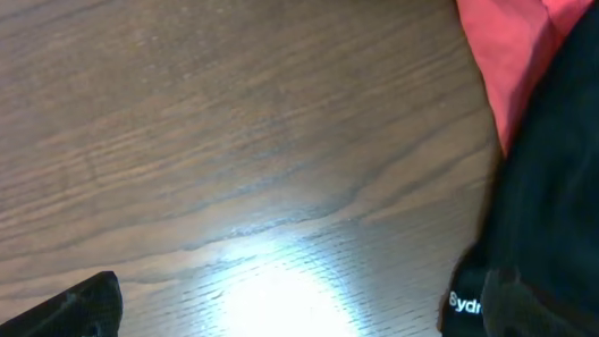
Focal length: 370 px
the spot at pixel 52,144 depth: 255 mm.
camera range to the spot at pixel 413,7: 234 mm.
the spot at pixel 246,274 depth from viewpoint: 265 mm.
